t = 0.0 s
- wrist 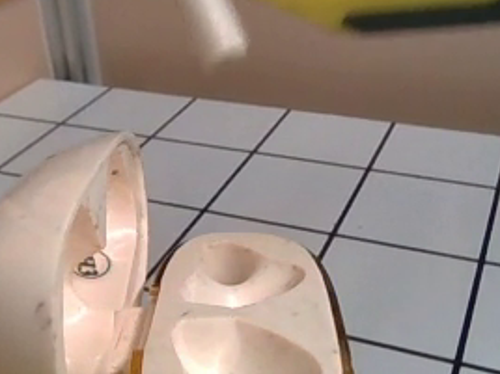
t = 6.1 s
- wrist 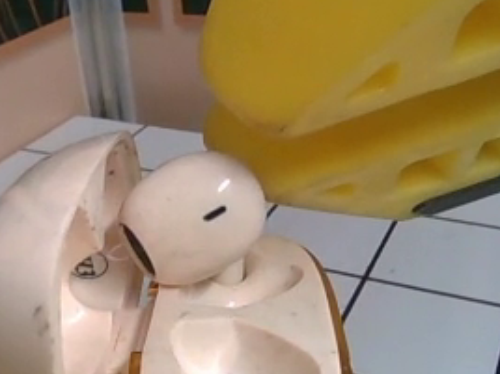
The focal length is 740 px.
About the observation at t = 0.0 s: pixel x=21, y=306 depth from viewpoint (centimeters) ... 6.2
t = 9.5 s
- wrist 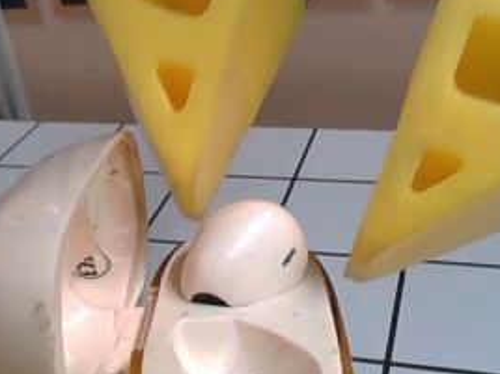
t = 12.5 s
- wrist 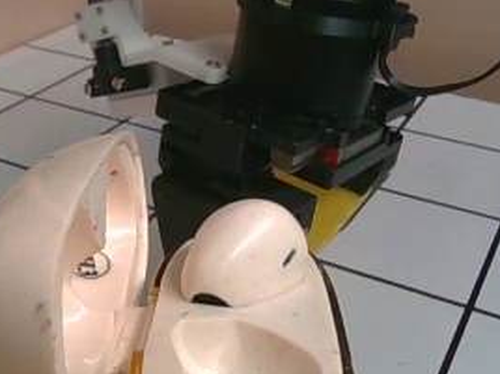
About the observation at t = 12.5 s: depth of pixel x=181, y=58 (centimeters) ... 30.0
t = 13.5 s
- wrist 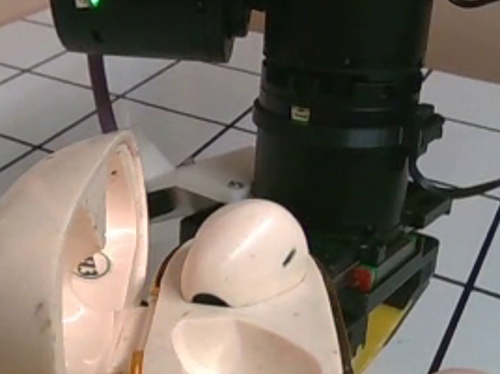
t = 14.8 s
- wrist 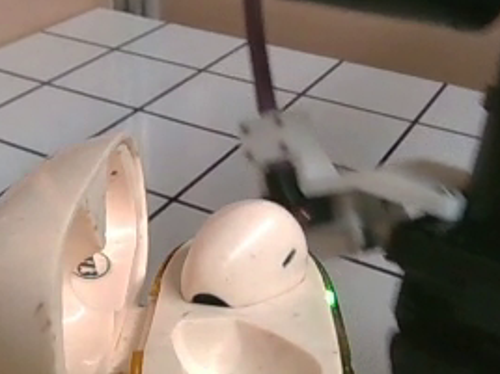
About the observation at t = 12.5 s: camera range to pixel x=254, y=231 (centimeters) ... 9.1
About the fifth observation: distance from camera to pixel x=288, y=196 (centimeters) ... 26.1
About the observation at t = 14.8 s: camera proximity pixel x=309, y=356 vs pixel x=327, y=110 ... pixel x=309, y=356
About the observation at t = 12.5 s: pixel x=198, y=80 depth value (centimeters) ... 29.1
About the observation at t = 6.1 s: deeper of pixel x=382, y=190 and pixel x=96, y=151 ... pixel x=382, y=190
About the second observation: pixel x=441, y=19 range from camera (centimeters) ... 7.4
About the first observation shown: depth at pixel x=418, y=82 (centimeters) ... 71.6
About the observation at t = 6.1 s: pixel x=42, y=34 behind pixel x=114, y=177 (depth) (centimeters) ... 67.9
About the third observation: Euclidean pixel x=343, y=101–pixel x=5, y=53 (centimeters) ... 38.2
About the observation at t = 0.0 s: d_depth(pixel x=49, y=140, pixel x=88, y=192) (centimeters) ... 59.9
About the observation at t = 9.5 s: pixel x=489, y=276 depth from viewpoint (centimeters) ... 48.6
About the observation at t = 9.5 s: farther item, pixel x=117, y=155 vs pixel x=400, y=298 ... pixel x=400, y=298
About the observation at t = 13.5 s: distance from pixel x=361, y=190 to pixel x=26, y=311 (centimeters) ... 20.0
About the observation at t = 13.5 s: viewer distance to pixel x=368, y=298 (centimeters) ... 24.8
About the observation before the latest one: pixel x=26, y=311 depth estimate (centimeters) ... 6.1
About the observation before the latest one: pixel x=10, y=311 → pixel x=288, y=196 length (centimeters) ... 20.2
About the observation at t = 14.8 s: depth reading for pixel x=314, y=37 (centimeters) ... 77.8
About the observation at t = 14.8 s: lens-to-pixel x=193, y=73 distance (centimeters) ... 66.9
